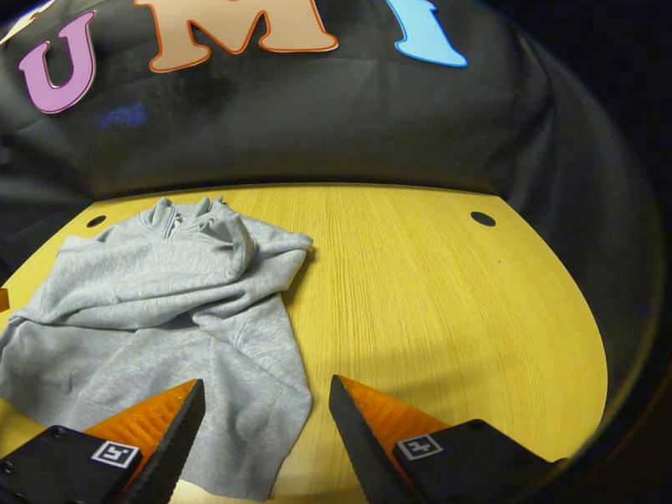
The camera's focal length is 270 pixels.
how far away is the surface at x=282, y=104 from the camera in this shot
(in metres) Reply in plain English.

Estimated at 0.453 m.

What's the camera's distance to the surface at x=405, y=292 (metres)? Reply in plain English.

About 0.318 m from the camera.

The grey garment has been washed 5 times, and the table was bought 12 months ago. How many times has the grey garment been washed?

5 times

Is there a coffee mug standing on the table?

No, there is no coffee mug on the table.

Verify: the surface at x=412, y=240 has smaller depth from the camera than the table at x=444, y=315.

nope

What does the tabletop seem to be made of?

Wood or wood-effect laminate

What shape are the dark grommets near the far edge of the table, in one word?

Round

